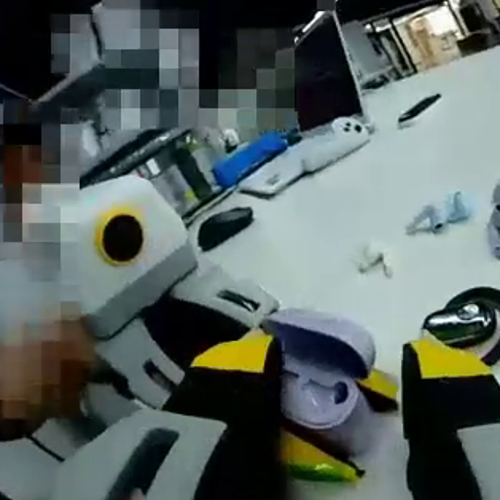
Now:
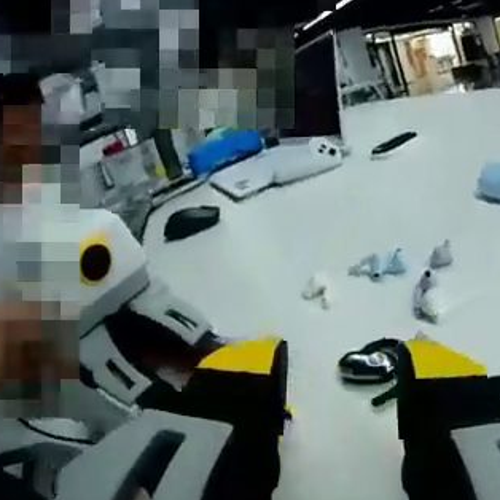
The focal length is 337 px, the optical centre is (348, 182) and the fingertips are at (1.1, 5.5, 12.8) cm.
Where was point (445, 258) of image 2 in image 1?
out of view
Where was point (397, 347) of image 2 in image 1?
[485, 297]
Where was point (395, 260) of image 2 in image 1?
[457, 204]
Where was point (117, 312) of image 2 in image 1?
[156, 303]
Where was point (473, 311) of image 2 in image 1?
out of view
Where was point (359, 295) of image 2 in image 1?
[423, 252]
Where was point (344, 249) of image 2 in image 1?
[394, 211]
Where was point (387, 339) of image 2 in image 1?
[474, 289]
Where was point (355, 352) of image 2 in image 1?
[438, 313]
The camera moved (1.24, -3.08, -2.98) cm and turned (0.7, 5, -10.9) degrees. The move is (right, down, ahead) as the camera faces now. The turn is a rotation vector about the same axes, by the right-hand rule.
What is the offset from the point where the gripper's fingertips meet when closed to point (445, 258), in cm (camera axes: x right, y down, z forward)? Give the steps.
Match in image 1: out of view, so can't triangulate
Depth ≈ 24.7 cm
Right of the camera ≈ 7.4 cm
Down from the camera ≈ 5.9 cm
From the fingertips = (right, down, depth) - fingertips = (7.4, 5.9, 24.7) - (1.1, 5.5, 12.8) = (6.3, 0.4, 11.9) cm
Between the fingers? no
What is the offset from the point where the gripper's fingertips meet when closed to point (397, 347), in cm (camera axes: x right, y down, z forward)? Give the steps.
Match in image 1: (485, 297)
Lens distortion: too large to triangulate
Depth ≈ 17.5 cm
Right of the camera ≈ 2.8 cm
Down from the camera ≈ 9.5 cm
From the fingertips = (right, down, depth) - fingertips = (2.8, 9.5, 17.5) - (1.1, 5.5, 12.8) = (1.7, 4.0, 4.7) cm
Between the fingers? no
